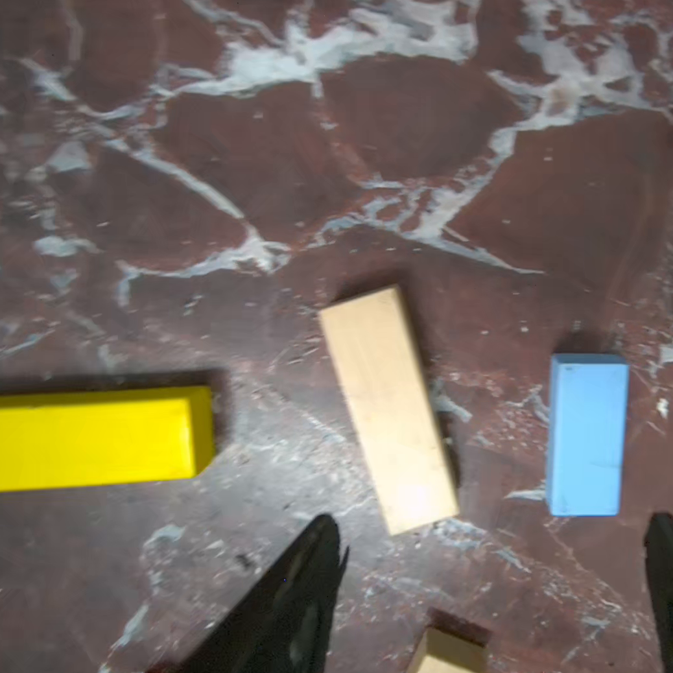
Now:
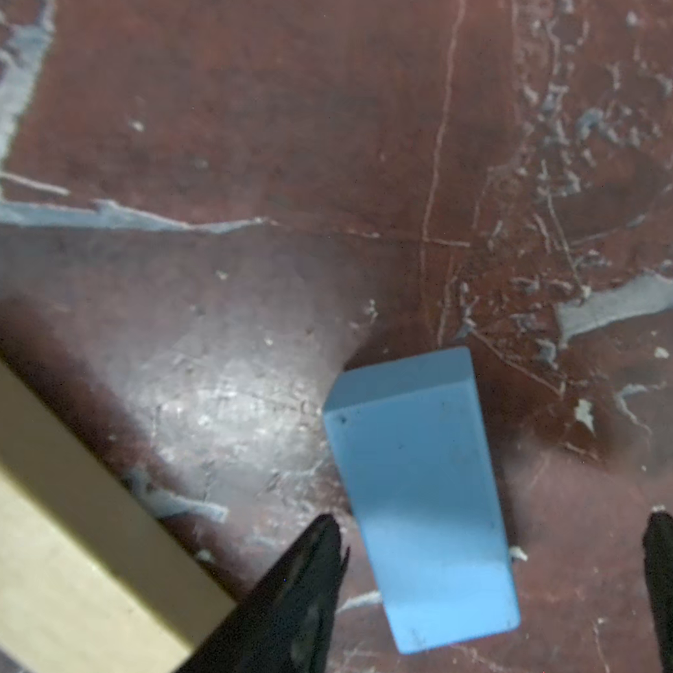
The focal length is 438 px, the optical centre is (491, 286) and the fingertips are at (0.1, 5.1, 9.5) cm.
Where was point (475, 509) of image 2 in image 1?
[612, 436]
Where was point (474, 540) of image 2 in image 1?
[608, 453]
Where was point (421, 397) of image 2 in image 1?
[604, 367]
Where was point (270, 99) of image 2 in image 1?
[564, 224]
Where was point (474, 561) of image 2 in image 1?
[605, 465]
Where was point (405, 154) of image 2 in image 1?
[611, 259]
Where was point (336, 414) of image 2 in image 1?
[565, 366]
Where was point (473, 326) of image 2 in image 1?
[620, 345]
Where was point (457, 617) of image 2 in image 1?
[588, 498]
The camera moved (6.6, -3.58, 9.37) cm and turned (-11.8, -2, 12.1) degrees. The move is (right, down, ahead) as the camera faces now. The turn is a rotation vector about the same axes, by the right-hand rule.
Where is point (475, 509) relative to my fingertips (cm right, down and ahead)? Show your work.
Same point in image 1: (612, 436)
Lens distortion: small
Without the rotation = (612, 436) rotated by (11.8, 2, -12.1) degrees = (642, 313)
Parallax in y = 313 - 509 = -196 px
Pixels from centre = 313 - 286 = 27 px
Depth = (focal length * move down - pixels from centre * move ahead) / parallax = (438 * (-3.58) - 27 * 9.37) / (-196) = (-1568.04 - 252.99) / (-196) = -1821.03 / (-196) = 9.3 cm
Right of the camera ~ -0.3 cm
Down from the camera ~ 4.4 cm
From the fingertips = (right, down, depth) - fingertips = (-0.3, 4.4, 9.3) - (0.1, 5.1, 9.5) = (-0.4, -0.7, -0.2) cm
Between the fingers? yes
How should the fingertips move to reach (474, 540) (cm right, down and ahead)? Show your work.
Same point in image 1: (608, 453)
Lens distortion: small
Without the rotation = (608, 453) rotated by (11.8, 2, -12.1) degrees = (640, 330)
Parallax in y = 330 - 540 = -210 px
Pixels from centre = 330 - 286 = 44 px
Depth = (focal length * move down - pixels from centre * move ahead) / parallax = (438 * (-3.58) - 44 * 9.37) / (-210) = (-1568.04 - 412.28) / (-210) = -1980.32 / (-210) = 9.4 cm
Right of the camera ~ -0.4 cm
Down from the camera ~ 5.1 cm
From the fingertips = (right, down, depth) - fingertips = (-0.4, 5.1, 9.4) - (0.1, 5.1, 9.5) = (-0.5, 0.0, -0.1) cm
Between the fingers? yes
